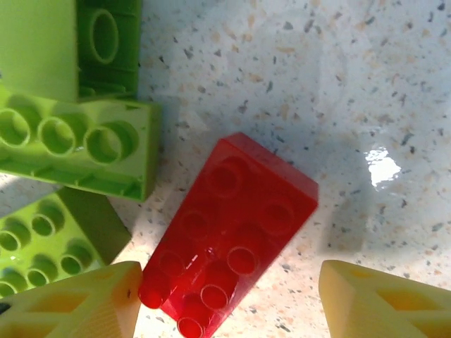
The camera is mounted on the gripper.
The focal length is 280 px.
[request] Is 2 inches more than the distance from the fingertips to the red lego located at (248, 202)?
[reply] Yep.
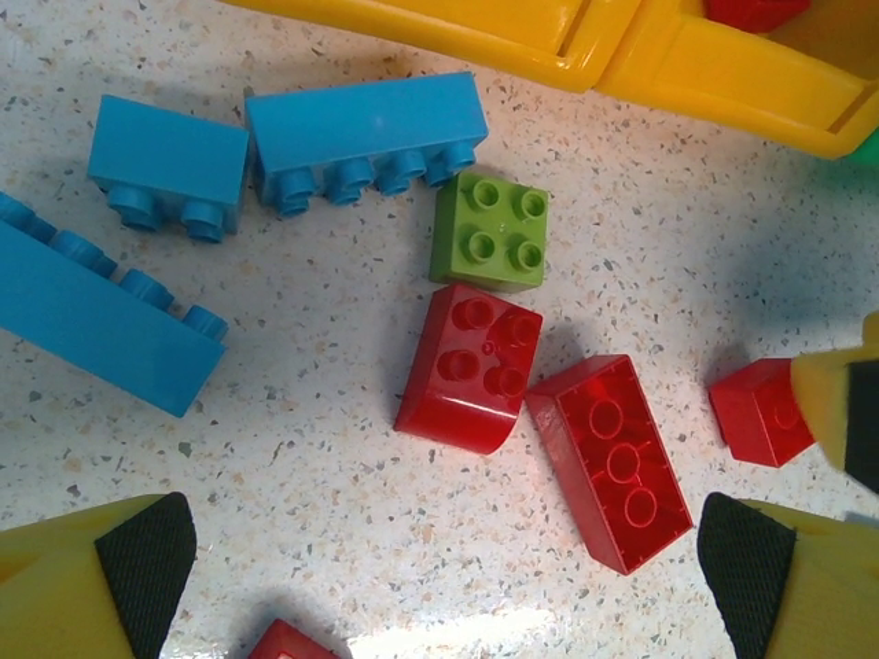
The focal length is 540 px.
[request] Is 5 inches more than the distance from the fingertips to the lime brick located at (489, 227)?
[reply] Yep.
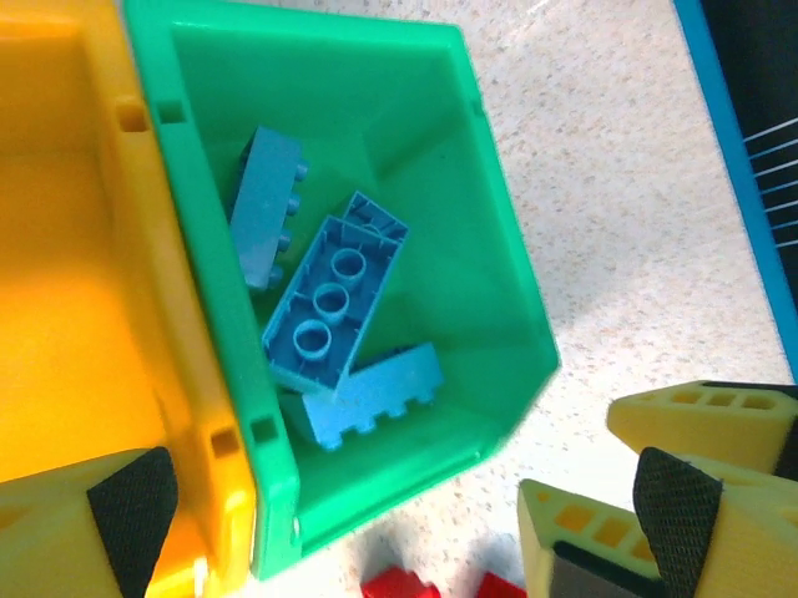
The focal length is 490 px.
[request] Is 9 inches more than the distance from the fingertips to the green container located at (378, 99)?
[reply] Yep.
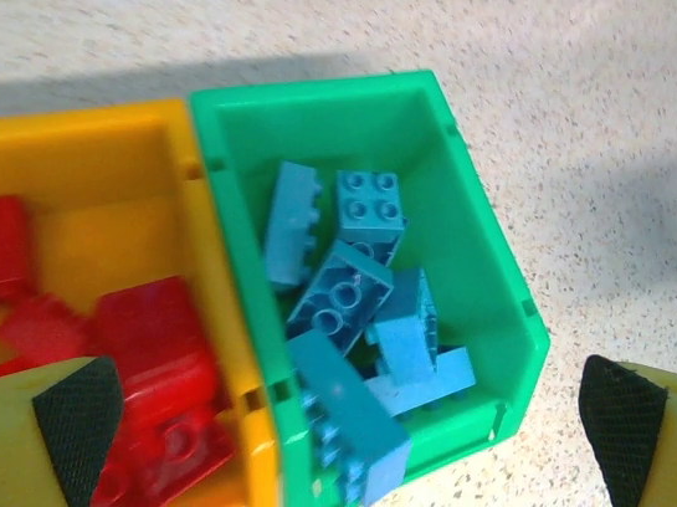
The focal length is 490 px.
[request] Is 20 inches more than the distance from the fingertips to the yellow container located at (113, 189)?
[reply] Yep.
